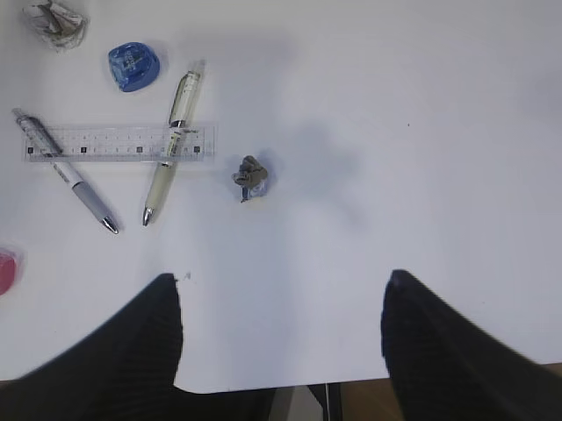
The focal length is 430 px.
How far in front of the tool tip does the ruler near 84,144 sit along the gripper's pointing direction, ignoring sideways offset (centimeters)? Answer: 27.1cm
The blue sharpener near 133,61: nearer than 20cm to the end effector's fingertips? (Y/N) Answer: N
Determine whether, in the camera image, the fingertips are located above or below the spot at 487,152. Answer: below
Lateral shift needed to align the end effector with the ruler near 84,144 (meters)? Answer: left by 0.166m
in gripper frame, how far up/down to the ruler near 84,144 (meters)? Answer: down by 0.045m
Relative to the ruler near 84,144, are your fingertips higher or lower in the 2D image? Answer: lower
